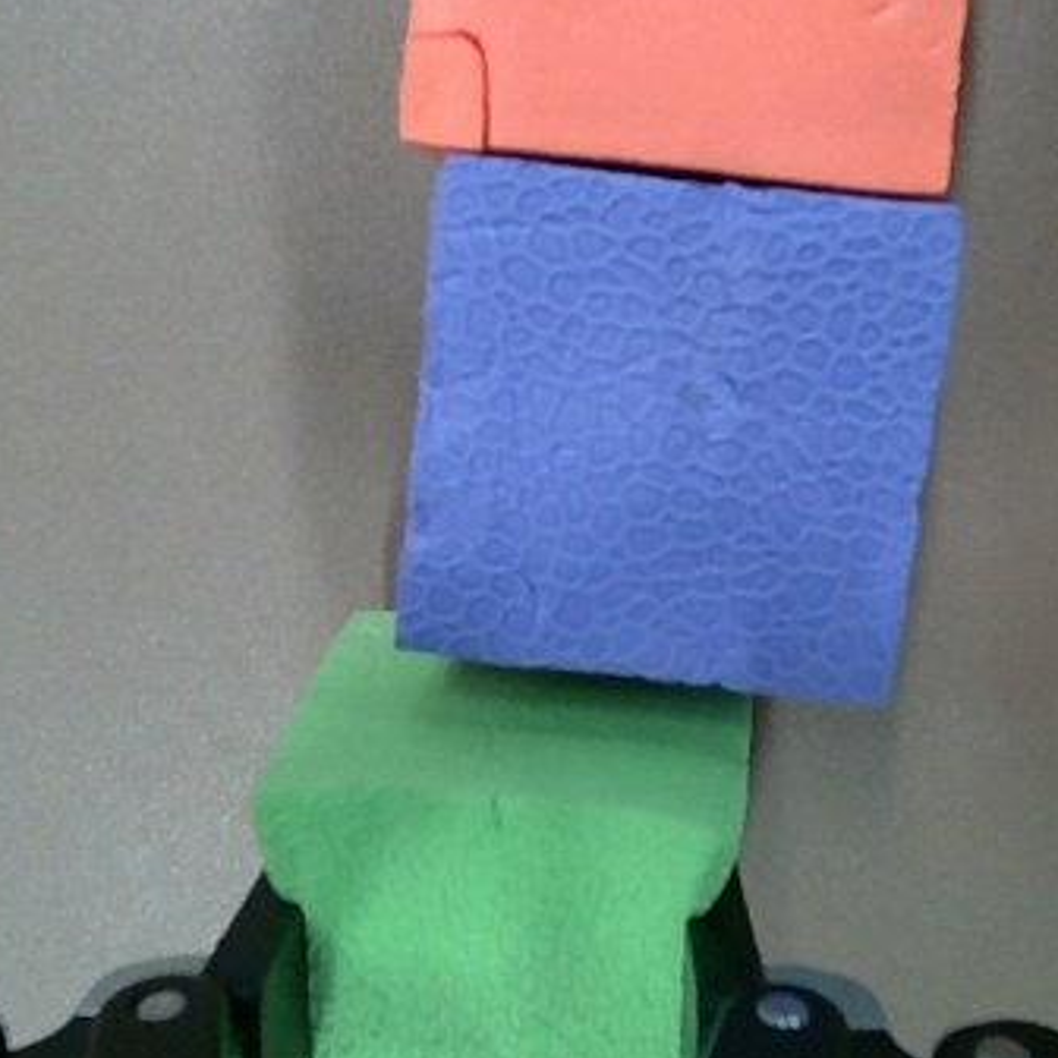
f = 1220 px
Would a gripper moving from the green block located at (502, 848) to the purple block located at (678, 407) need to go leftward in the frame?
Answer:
no
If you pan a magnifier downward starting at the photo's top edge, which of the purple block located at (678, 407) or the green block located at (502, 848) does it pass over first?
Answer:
the purple block
